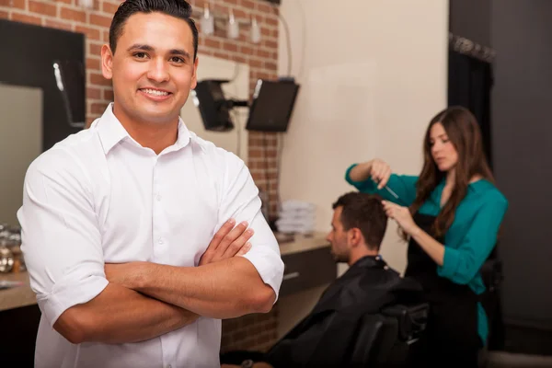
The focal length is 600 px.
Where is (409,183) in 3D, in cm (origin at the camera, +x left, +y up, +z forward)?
(-69, 0, 310)

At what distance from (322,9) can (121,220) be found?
119 inches

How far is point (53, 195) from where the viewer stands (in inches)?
50.0

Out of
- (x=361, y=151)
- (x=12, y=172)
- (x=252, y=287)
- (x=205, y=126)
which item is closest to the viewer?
(x=252, y=287)

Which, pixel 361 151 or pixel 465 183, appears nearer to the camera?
pixel 465 183

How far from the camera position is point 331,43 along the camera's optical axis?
3998mm

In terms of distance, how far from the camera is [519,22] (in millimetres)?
3371

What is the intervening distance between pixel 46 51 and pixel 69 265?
188 cm

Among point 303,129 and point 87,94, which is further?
point 303,129

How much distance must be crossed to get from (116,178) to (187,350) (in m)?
0.43

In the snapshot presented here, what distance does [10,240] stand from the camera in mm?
2541

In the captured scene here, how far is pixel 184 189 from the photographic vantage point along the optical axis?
4.75 ft

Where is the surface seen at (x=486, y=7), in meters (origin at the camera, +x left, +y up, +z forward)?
(-1.21, 1.01, 3.46)

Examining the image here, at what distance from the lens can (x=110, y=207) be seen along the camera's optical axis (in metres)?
1.35

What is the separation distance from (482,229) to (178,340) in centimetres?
164

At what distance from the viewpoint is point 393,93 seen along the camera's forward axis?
3.72 meters

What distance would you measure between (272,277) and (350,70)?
2.70 m

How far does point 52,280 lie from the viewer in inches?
48.0

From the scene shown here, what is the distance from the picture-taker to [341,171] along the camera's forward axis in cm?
397

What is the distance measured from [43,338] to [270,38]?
315 cm

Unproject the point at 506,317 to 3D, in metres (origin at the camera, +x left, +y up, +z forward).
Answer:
(-1.31, -0.76, 3.42)

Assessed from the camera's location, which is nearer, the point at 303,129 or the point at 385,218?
the point at 385,218

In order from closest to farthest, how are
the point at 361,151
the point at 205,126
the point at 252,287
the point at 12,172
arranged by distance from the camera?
the point at 252,287 < the point at 12,172 < the point at 205,126 < the point at 361,151
